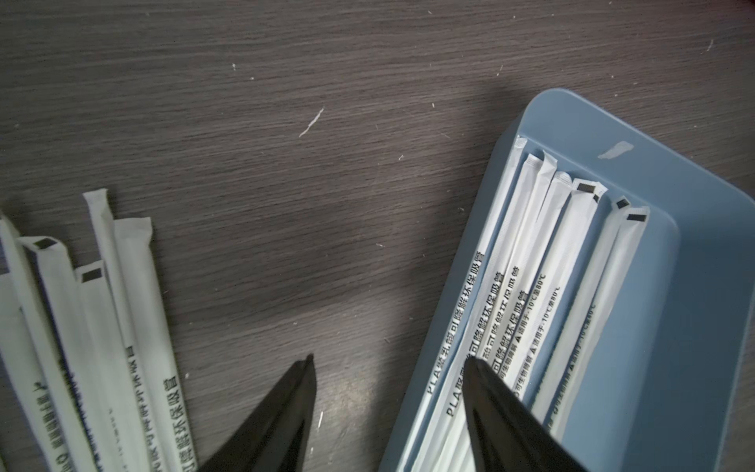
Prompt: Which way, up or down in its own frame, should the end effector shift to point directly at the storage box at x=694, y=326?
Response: Down.

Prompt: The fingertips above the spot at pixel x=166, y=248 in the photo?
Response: No.

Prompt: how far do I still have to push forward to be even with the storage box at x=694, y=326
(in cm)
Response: 7.2 cm.

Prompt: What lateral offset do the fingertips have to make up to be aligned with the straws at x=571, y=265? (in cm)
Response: Right: 13.3 cm.

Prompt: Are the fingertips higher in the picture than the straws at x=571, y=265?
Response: No.

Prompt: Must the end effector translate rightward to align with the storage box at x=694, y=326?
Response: Yes.

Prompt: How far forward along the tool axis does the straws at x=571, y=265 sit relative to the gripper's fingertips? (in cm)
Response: 9.2 cm.

